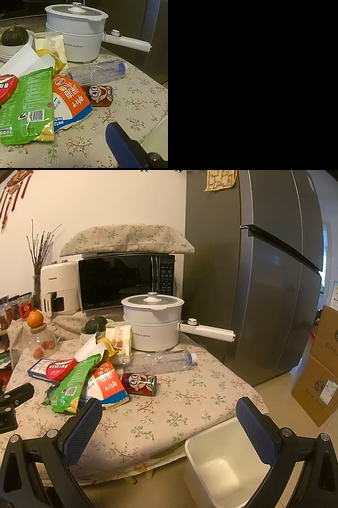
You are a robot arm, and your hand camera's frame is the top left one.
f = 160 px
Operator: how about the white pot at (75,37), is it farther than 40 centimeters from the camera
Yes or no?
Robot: Yes
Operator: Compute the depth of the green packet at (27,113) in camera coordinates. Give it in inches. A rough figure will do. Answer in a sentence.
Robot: The green packet at (27,113) has a depth from the camera of 11 inches.
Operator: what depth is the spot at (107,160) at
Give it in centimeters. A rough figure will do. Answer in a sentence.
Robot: The estimated depth of the spot at (107,160) from the camera is 29 centimeters.
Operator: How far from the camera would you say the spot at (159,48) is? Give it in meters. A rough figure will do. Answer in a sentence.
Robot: In camera coordinates, the spot at (159,48) has a depth of 0.74 meters.
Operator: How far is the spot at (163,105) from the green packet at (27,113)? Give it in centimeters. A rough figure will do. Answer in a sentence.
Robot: The vector from the spot at (163,105) to the green packet at (27,113) has a length of 41 centimeters.
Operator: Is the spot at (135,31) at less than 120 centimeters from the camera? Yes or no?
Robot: Yes
